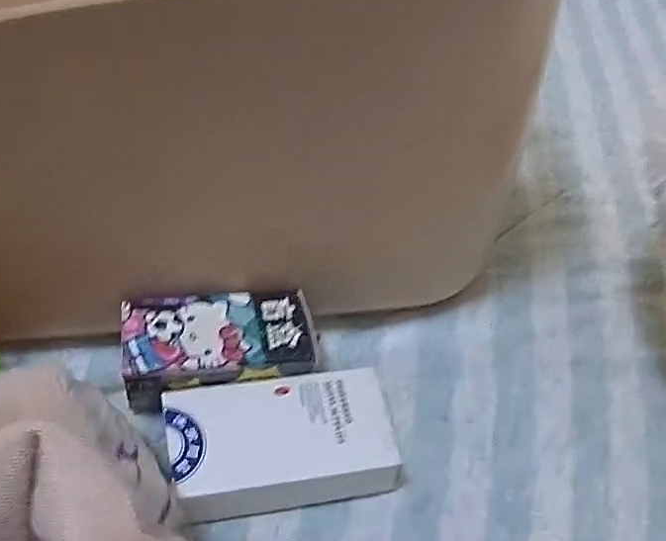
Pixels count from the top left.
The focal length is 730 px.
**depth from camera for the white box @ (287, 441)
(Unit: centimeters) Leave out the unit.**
18.0

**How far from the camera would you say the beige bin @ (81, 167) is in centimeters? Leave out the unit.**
16.1

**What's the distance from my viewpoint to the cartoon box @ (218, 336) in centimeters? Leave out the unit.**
18.9

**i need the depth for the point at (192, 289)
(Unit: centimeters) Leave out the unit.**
19.8

